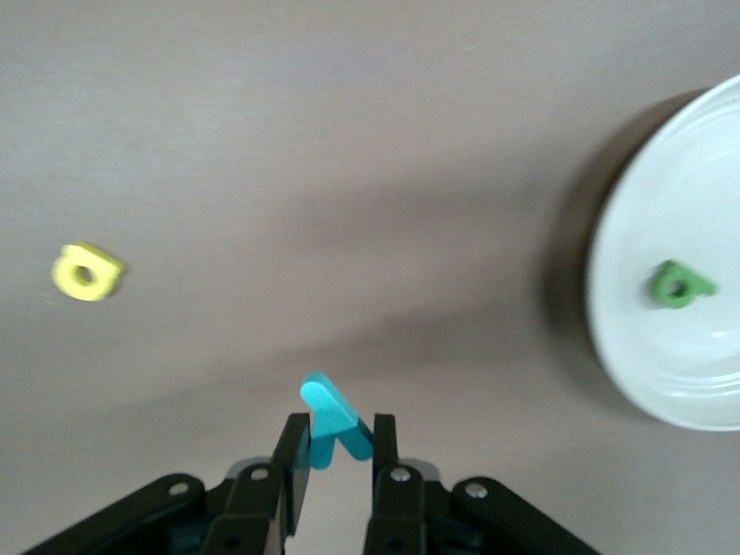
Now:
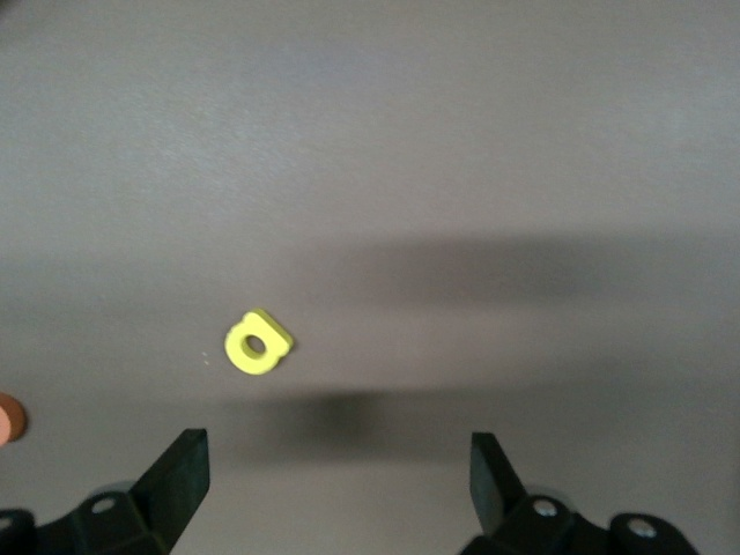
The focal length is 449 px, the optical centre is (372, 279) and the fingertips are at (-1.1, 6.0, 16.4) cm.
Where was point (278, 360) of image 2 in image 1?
[112, 285]
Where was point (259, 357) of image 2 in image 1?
[90, 286]
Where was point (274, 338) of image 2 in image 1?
[104, 268]
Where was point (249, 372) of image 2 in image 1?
[80, 299]
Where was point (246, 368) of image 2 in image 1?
[78, 295]
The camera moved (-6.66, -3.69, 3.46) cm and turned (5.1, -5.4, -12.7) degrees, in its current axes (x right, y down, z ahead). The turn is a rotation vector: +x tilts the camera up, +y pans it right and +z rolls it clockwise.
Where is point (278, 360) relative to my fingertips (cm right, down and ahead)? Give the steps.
In image 1: (112, 285)
Lens distortion: small
Without the rotation = (112, 285) rotated by (-5.1, 5.4, 12.7) degrees = (166, 273)
Shift in x = 166 - 278 = -112 px
Pixels from centre = 166 - 372 = -206 px
Depth = (focal length * move right - pixels from centre * move ahead) / shift = (449 * (-6.66) - (-206) * 3.46) / (-112) = (-2990.34 - (-712.76)) / (-112) = -2277.58 / (-112) = 20.3 cm
Right of the camera = (x - centre x) * depth / focal length = (278 - 372) * 20.3 / 449 = -4.2 cm
Down from the camera = (y - centre y) * depth / focal length = (360 - 279) * 20.3 / 449 = 3.7 cm
Offset = (right, down, depth) - fingertips = (-4.2, 3.7, 20.3) - (-1.1, 6.0, 16.4) = (-3.1, -2.3, 3.9) cm
Between the fingers? no
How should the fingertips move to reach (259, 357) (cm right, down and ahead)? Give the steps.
In image 1: (90, 286)
Lens distortion: small
Without the rotation = (90, 286) rotated by (-5.1, 5.4, 12.7) degrees = (146, 270)
Shift in x = 146 - 259 = -113 px
Pixels from centre = 146 - 372 = -226 px
Depth = (focal length * move right - pixels from centre * move ahead) / shift = (449 * (-6.66) - (-226) * 3.46) / (-113) = (-2990.34 - (-781.96)) / (-113) = -2208.38 / (-113) = 19.5 cm
Right of the camera = (x - centre x) * depth / focal length = (259 - 372) * 19.5 / 449 = -4.9 cm
Down from the camera = (y - centre y) * depth / focal length = (357 - 279) * 19.5 / 449 = 3.4 cm
Offset = (right, down, depth) - fingertips = (-4.9, 3.4, 19.5) - (-1.1, 6.0, 16.4) = (-3.8, -2.6, 3.1) cm
Between the fingers? no
